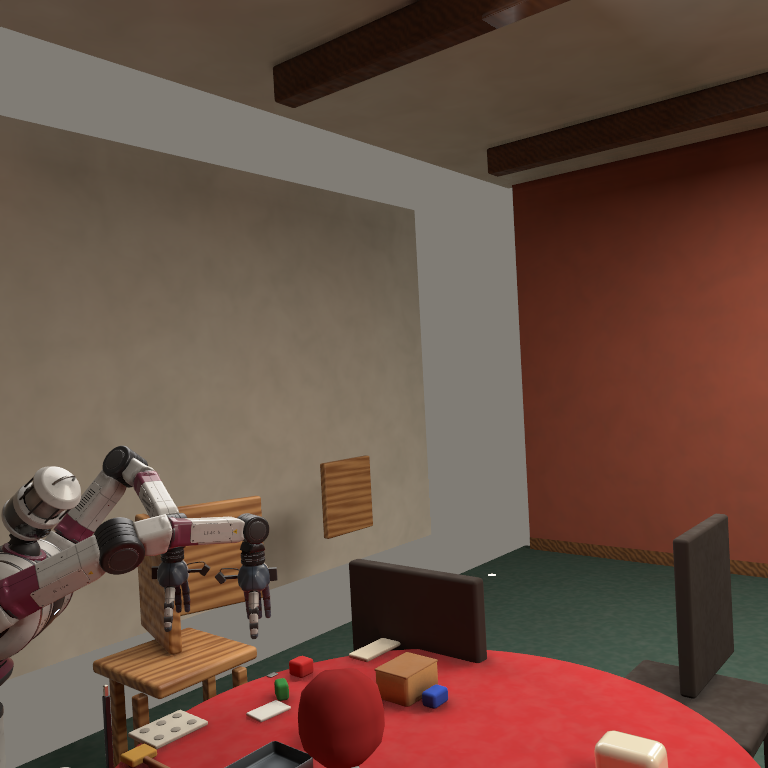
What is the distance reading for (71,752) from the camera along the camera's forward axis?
10.406ft

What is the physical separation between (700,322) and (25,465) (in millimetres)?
4553

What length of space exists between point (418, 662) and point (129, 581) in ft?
10.811

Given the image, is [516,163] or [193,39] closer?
[193,39]

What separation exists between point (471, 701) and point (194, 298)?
12.674 ft

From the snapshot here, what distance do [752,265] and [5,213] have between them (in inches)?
187.33

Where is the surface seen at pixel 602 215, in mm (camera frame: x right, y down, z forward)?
(1708, -1317, 5763)

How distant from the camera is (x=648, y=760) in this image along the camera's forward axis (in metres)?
1.311

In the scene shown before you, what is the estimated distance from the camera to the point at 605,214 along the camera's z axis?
226.26 inches

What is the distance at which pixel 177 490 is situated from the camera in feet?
16.032

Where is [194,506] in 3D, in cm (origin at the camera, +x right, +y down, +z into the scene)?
(-88.3, 57.1, 343.4)

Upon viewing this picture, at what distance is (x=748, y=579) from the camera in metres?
5.112

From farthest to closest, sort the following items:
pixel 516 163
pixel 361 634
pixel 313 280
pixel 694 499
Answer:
pixel 313 280, pixel 694 499, pixel 516 163, pixel 361 634

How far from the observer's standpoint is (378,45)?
320.0 centimetres

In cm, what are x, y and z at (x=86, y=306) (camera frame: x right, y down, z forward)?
(-179.1, -46.6, 443.6)

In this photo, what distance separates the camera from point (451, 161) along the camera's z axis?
5452mm

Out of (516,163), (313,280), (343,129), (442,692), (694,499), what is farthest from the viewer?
(313,280)

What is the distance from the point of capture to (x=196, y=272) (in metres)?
5.061

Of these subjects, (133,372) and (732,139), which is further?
(732,139)

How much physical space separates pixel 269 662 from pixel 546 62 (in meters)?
3.511

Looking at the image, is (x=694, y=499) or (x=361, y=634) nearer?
(x=361, y=634)

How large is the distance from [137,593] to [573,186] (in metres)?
4.408

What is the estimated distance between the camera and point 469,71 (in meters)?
3.826
